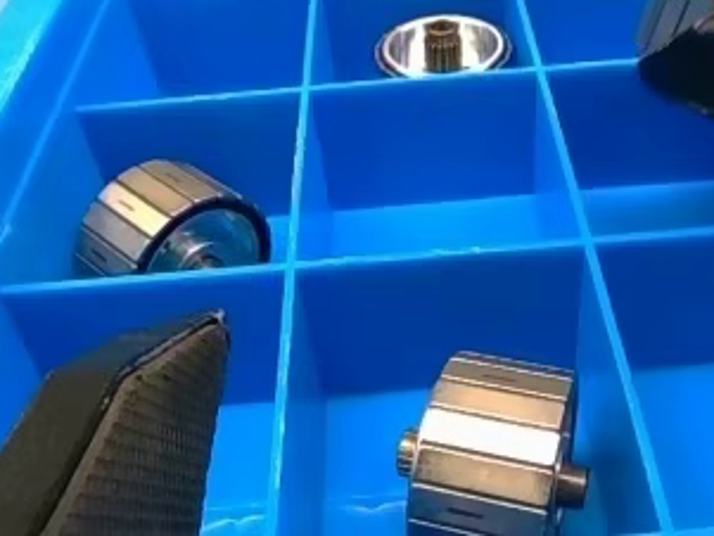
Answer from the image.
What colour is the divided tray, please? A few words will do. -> Bright blue
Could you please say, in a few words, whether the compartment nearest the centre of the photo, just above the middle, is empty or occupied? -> It is empty
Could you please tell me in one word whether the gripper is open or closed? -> Open
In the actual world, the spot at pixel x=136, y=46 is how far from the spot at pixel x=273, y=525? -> ~15.0 cm
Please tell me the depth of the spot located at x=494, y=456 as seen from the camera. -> ~14.3 cm
